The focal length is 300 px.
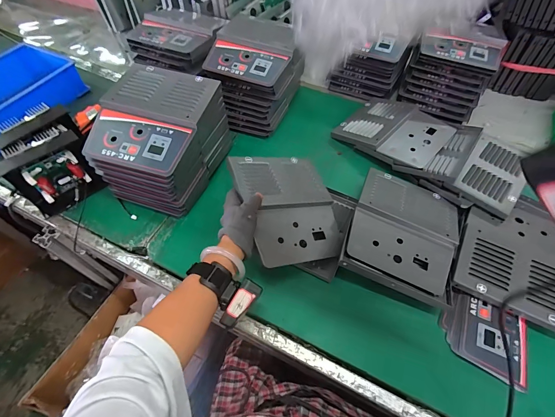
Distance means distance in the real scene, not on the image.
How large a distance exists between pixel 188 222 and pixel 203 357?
1.401 ft

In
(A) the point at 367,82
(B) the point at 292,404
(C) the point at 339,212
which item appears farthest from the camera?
(A) the point at 367,82

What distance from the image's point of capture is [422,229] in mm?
518

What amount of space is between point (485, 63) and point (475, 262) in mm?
441

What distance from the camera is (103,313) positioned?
2.547 ft

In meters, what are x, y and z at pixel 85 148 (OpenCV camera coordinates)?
(-0.321, -0.101, 0.499)

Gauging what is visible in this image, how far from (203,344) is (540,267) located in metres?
0.746

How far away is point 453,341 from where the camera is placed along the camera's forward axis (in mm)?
458

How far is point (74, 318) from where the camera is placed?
1.218m

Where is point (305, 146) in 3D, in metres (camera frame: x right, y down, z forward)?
(0.067, -0.145, 0.698)

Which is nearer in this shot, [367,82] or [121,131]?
[121,131]

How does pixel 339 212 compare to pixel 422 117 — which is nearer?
pixel 339 212

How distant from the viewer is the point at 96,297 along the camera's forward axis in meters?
0.755

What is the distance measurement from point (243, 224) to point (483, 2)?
2.794ft

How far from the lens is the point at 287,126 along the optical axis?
720mm

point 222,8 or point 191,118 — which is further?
point 222,8

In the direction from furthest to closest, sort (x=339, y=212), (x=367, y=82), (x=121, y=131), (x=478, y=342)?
(x=367, y=82) → (x=339, y=212) → (x=121, y=131) → (x=478, y=342)

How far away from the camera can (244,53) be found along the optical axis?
0.641m

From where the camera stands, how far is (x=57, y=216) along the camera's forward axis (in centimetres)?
59.1

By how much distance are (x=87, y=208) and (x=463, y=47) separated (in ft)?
2.873

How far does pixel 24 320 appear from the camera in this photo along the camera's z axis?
118.7 centimetres

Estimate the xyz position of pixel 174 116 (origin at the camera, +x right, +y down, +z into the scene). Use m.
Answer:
(-0.180, -0.161, 0.518)

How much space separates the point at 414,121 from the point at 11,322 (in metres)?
1.597
